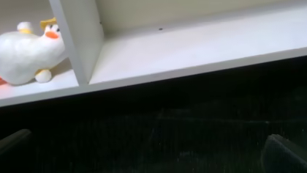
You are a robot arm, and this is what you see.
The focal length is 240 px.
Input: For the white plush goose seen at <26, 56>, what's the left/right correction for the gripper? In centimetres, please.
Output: My estimate is 16.9 cm left.
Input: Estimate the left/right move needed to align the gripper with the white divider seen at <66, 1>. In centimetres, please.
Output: 10.5 cm left or so.
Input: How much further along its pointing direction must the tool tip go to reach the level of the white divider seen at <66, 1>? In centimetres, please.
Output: Roughly 21.8 cm.
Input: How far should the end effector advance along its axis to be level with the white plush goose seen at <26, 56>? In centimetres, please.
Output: That'd be 20.9 cm.
